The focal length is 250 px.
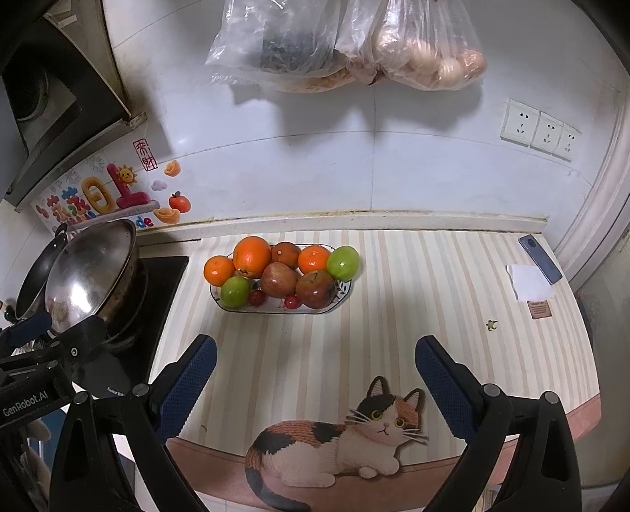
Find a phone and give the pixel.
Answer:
[540, 258]

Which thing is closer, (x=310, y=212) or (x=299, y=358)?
(x=299, y=358)

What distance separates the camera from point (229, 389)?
35.5 cm

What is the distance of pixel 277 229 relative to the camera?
1.889 ft

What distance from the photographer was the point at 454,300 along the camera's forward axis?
1.382 feet

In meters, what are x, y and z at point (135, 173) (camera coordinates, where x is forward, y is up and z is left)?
(0.452, 0.202, 0.425)

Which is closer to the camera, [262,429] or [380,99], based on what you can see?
[262,429]

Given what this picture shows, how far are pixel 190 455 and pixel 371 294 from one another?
0.447 meters

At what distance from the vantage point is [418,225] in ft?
1.771

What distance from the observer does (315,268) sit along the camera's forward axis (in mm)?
445

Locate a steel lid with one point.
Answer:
(91, 272)

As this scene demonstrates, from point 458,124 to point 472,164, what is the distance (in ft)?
0.333

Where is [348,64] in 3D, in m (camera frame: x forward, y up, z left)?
(0.227, 0.228, -0.039)

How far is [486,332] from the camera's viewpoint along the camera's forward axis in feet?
1.200

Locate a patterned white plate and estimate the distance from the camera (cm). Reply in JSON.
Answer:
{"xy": [345, 290], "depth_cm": 43.7}

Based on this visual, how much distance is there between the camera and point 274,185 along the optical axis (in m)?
0.497

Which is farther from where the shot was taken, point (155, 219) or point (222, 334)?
point (155, 219)

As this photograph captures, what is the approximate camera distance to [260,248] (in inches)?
18.00

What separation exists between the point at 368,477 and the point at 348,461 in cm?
4.3

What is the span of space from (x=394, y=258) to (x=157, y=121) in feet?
1.856
